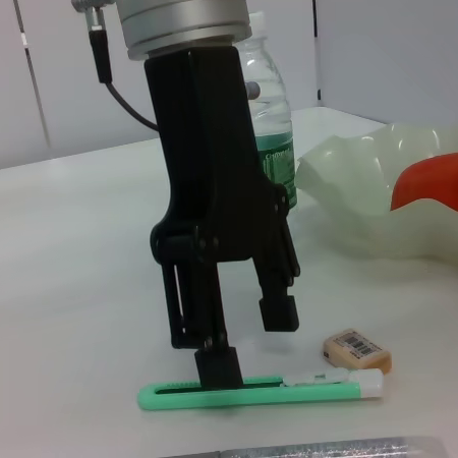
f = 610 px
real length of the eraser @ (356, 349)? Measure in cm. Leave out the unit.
3.7
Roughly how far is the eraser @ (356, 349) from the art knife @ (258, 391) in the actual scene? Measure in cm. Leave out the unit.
5.9
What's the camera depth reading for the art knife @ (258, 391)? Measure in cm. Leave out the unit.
32.0
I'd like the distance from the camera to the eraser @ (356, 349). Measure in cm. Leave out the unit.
33.6
